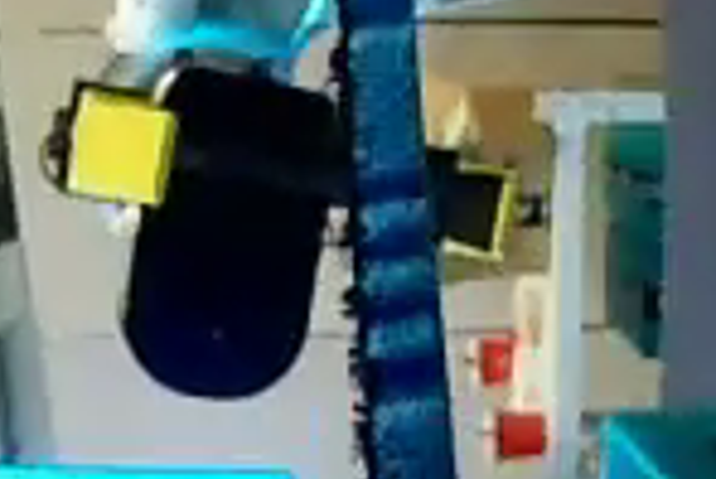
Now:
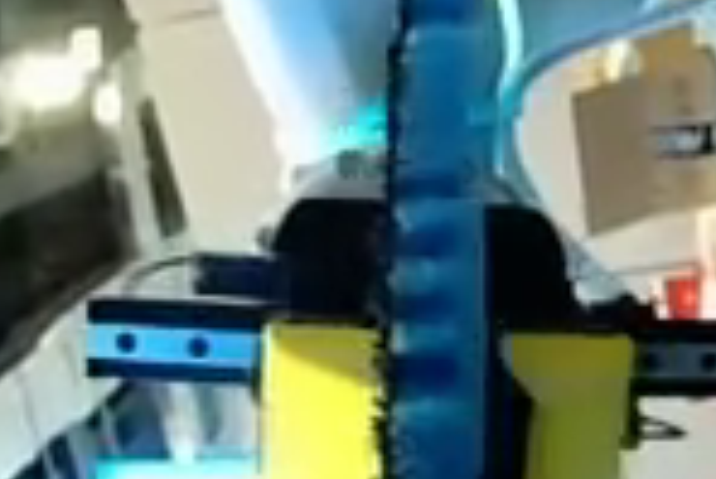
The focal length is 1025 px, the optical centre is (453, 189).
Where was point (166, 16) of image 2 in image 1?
[26, 24]
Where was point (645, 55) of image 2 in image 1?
[483, 124]
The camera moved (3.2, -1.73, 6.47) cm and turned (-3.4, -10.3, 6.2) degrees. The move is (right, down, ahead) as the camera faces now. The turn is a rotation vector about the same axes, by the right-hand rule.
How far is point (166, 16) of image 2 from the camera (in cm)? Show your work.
In image 1: (26, 24)
Lens distortion: too large to triangulate
Depth: about 219.0 cm
